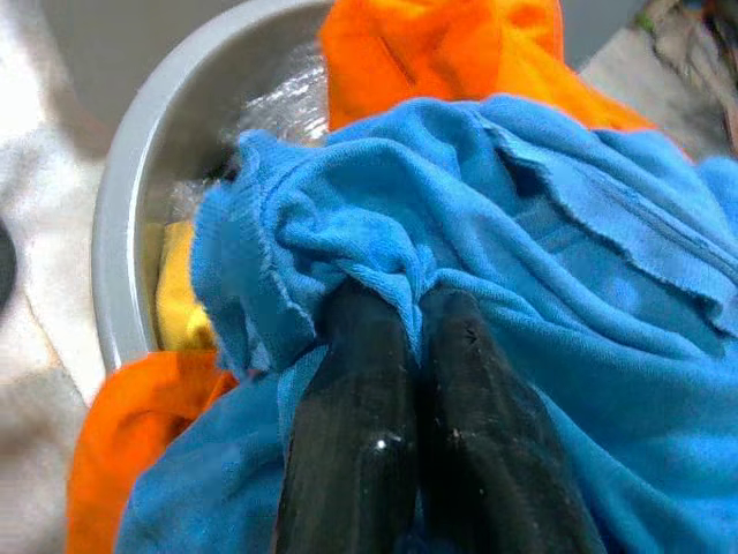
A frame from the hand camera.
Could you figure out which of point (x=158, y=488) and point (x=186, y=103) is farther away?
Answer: point (x=186, y=103)
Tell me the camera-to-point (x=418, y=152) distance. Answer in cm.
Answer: 12.4
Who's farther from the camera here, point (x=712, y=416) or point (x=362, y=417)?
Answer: point (x=712, y=416)
